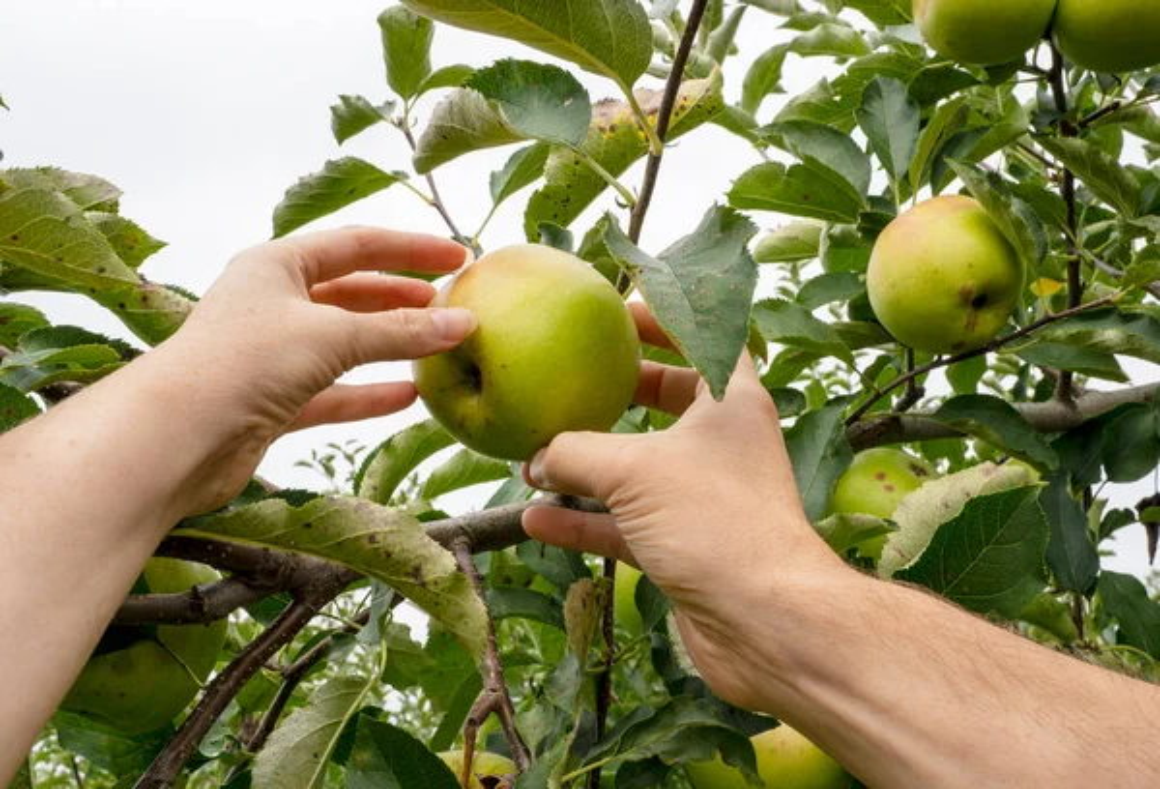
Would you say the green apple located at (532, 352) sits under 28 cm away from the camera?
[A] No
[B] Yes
A
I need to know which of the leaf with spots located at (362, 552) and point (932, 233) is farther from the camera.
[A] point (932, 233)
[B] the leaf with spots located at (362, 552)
A
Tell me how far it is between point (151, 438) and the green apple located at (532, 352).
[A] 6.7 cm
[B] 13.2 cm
B
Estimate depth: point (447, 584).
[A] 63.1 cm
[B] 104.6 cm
A
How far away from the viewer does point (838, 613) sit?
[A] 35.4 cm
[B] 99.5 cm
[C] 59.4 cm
C
